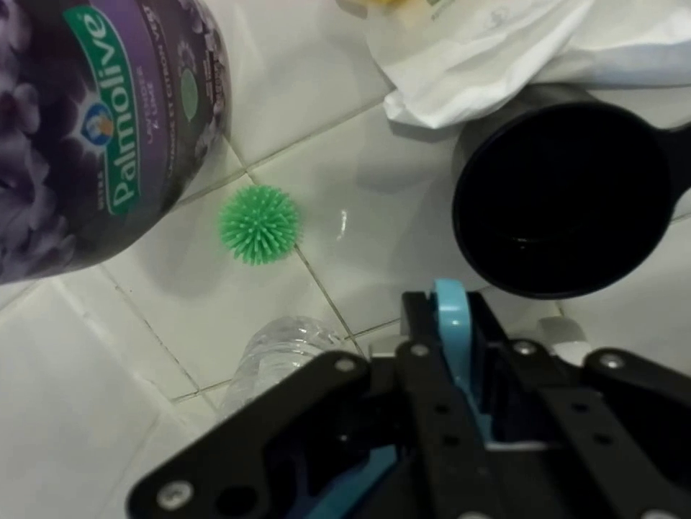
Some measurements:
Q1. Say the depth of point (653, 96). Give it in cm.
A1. Somewhere near 22.4 centimeters.

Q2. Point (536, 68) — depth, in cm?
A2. The camera is 19.7 centimeters from point (536, 68).

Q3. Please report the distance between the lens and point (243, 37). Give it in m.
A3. 0.238 meters from the camera.

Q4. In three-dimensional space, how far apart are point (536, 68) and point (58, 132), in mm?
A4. Just about 162 millimeters.

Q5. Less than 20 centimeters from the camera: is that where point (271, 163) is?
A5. no

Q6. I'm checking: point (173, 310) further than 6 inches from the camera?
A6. yes

